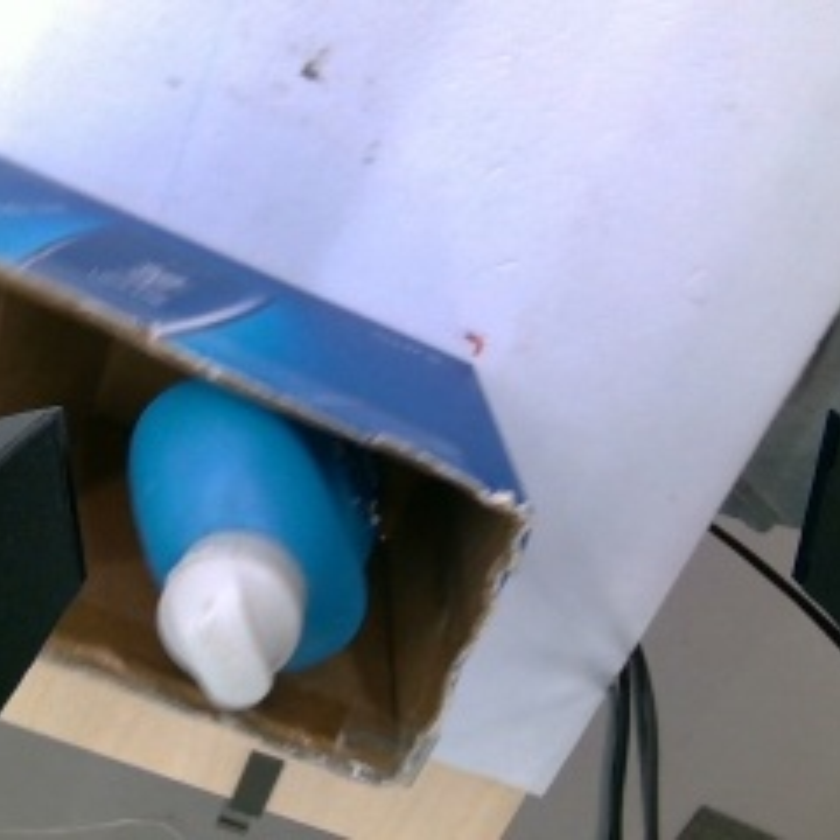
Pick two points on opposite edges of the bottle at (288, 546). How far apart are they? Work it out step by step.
True size ≈ 5.9 cm
Endpoints: (145, 546), (369, 546)
Size in the image = 369 - 145 = 224 px
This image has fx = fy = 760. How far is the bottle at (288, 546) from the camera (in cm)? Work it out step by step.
Depth = focal length · true size / size in the image = 760 · 5.9 / 224 = 20.0 cm
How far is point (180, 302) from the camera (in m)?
0.224
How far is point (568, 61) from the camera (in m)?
0.313
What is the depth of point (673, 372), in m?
0.351
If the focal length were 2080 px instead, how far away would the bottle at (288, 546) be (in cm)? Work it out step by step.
Depth = focal length · true size / size in the image = 2080 · 5.9 / 224 = 54.8 cm
